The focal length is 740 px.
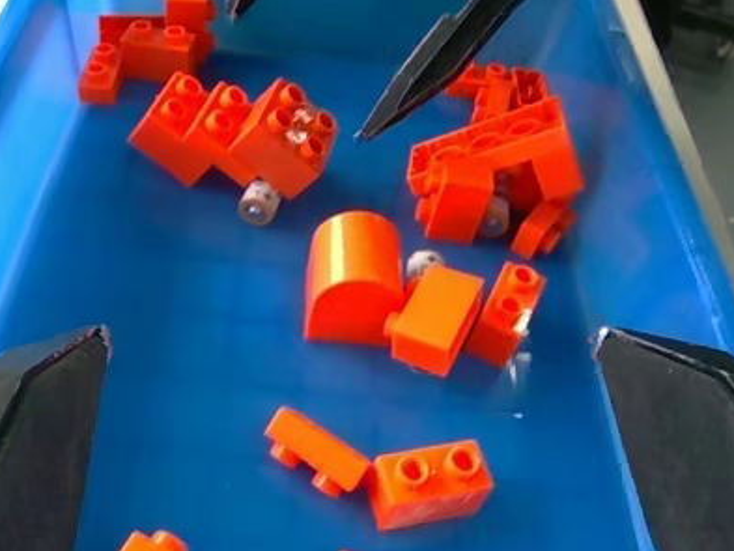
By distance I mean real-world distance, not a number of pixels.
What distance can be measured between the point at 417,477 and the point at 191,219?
0.430ft

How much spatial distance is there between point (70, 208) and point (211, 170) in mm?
56

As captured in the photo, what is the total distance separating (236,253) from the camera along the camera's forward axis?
264 millimetres

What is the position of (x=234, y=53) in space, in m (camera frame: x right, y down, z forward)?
(-0.062, -0.102, 0.342)

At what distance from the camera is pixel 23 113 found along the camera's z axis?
0.247m

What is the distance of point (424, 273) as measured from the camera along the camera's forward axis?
235 millimetres

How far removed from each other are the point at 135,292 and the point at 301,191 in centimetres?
7.9

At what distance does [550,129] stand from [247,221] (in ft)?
0.371

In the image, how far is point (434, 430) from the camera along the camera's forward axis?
0.229 m

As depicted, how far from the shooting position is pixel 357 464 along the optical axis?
0.202 m

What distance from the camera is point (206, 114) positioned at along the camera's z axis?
10.54 inches

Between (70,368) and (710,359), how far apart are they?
7.1 cm

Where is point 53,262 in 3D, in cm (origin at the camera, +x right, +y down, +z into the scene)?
(-10.8, -0.5, 24.6)

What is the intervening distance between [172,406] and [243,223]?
0.274ft

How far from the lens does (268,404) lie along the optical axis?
22.3cm

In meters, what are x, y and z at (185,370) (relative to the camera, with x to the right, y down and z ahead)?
(-0.057, 0.030, 0.227)

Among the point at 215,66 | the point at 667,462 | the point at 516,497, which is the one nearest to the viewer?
the point at 667,462

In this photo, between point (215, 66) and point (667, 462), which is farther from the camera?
point (215, 66)

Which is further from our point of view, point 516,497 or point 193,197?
point 193,197

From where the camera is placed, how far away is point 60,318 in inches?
9.06

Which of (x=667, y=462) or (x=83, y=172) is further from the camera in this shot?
(x=83, y=172)

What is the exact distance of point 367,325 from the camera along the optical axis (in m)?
0.239

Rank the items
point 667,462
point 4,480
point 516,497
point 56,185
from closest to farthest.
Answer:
point 4,480
point 667,462
point 516,497
point 56,185
